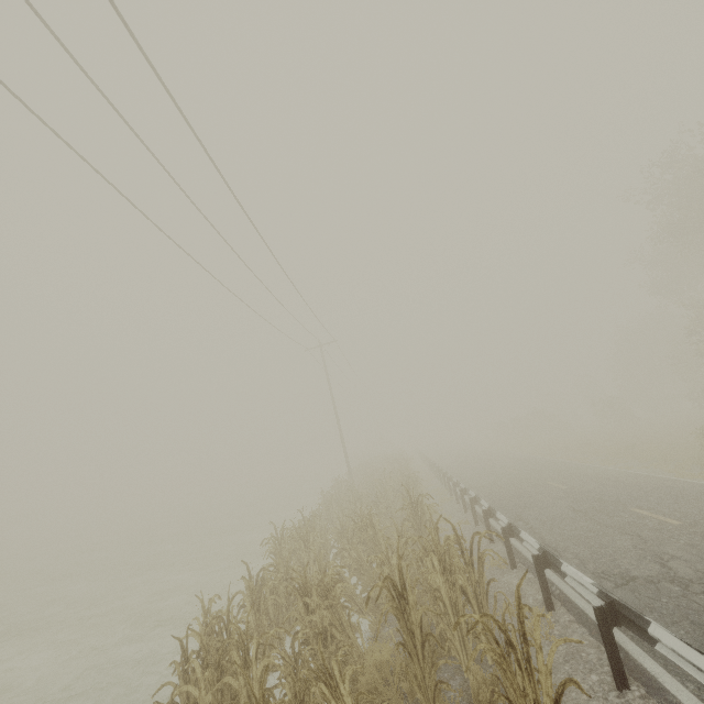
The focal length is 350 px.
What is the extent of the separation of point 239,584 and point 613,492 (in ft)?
44.0

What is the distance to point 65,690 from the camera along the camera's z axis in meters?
7.72

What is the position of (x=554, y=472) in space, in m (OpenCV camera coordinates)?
(10.28, 6.10, 17.83)

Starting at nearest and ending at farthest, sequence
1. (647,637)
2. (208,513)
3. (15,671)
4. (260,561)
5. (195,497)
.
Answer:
(647,637)
(15,671)
(260,561)
(208,513)
(195,497)

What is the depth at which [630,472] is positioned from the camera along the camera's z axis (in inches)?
602

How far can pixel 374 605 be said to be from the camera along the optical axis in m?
7.70

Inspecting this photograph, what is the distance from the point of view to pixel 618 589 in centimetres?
622

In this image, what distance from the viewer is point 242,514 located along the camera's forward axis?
2848 cm

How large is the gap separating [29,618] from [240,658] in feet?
47.4

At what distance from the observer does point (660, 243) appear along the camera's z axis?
2334 centimetres

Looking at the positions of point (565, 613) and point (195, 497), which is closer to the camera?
point (565, 613)

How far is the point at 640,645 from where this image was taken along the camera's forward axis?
4812 mm

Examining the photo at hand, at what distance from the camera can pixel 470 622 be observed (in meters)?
4.96

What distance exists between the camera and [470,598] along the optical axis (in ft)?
17.7

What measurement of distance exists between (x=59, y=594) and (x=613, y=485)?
23.5 meters

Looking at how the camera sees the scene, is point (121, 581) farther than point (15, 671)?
Yes

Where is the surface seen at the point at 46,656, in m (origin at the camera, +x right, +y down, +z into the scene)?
(-8.33, 8.30, 9.61)

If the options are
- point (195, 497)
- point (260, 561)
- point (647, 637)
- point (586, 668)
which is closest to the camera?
point (647, 637)

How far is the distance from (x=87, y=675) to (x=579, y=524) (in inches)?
503

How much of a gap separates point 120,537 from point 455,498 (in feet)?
93.3

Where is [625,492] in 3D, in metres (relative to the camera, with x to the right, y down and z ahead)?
(9.29, 4.77, 11.97)

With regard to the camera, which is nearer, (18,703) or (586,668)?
(586,668)
